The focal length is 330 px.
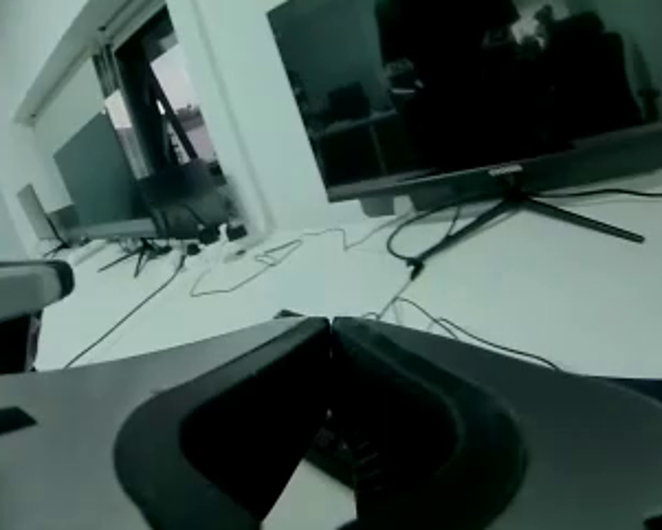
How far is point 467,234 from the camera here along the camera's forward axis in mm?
542

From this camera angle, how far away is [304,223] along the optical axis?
93.7 centimetres

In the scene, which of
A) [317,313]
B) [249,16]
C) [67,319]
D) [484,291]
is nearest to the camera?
[484,291]

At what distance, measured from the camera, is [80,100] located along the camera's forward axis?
149.5 cm

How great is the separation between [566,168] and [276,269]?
1.881 ft

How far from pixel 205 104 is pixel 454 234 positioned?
79.0 centimetres

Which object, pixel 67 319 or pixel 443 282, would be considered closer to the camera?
pixel 443 282

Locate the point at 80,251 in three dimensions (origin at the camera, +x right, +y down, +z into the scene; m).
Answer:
(-1.204, 0.006, 1.424)

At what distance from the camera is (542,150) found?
0.40 metres

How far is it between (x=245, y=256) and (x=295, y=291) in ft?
0.91

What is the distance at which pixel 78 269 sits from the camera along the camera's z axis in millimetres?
1264

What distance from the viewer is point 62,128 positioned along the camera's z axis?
1745 mm

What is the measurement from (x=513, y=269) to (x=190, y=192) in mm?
878

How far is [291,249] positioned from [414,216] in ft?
0.93

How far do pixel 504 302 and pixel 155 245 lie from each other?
1143 mm

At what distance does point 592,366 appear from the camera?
0.27 m

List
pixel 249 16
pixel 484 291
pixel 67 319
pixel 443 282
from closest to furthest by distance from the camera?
pixel 484 291, pixel 443 282, pixel 249 16, pixel 67 319

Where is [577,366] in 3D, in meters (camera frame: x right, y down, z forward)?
(0.223, 0.106, 0.282)

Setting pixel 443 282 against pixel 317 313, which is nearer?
pixel 443 282

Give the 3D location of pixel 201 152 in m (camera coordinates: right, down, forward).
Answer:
(-0.627, -0.511, 1.468)

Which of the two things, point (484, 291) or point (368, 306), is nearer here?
point (484, 291)

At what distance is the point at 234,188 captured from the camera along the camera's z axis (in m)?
0.99

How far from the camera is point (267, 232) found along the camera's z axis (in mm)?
911
